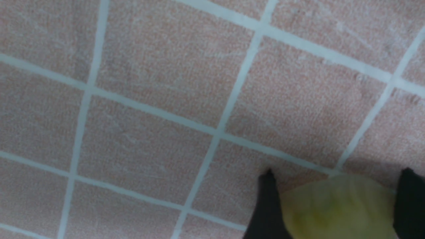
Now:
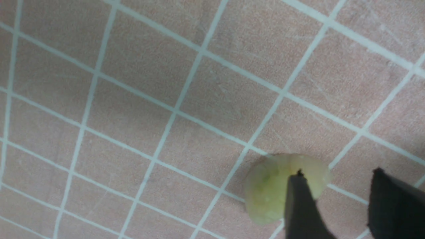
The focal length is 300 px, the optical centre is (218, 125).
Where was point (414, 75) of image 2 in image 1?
[395, 89]
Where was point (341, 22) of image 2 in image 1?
[279, 25]
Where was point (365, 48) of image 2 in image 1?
[320, 59]
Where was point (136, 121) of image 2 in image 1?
[21, 196]
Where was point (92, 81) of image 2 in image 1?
out of view
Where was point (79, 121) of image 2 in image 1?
out of view
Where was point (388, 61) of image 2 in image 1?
[356, 73]
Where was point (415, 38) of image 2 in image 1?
[390, 37]
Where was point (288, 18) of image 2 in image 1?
[203, 29]
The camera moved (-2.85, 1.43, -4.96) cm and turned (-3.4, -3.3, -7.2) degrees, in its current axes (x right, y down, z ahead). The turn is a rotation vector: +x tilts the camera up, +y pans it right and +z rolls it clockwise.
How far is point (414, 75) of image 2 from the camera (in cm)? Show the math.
Match in image 1: (395, 89)
Lens distortion: small
Corrected for the turn = (395, 89) rotated by (3.4, 3.3, 7.2) degrees = (425, 94)
Disparity in y = 94 − 75 = 19 px
Pixels from centre = 94 − 125 = -31 px
Depth = (focal length × move down − pixels from centre × move ahead) / disparity = (300 × 1.43 − (-31) × (-4.96)) / 19 = (429 − 153.76) / 19 = 275.24 / 19 = 14.5 cm
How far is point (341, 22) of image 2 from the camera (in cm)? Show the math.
Match in image 1: (279, 25)
Lens distortion: small
Corrected for the turn = (279, 25) rotated by (3.4, 3.3, 7.2) degrees = (312, 13)
Disparity in x = 312 − 341 = -29 px
Pixels from centre = 312 − 218 = 94 px
Depth = (focal length × move right − pixels from centre × move ahead) / disparity = (300 × (-2.85) − 94 × (-4.96)) / (-29) = (-855 − (-466.24)) / (-29) = -388.76 / (-29) = 13.4 cm
